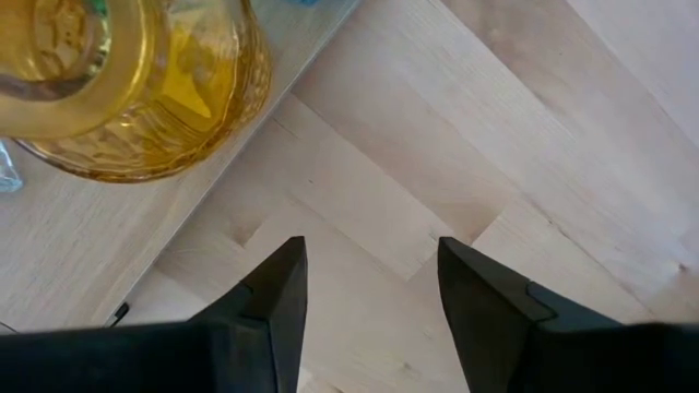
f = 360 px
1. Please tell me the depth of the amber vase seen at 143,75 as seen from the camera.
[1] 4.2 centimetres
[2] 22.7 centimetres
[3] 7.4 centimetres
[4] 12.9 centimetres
[3] 7.4 centimetres
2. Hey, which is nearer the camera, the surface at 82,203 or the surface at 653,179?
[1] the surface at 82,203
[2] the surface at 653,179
[1] the surface at 82,203
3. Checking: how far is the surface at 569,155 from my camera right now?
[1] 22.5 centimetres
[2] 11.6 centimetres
[1] 22.5 centimetres
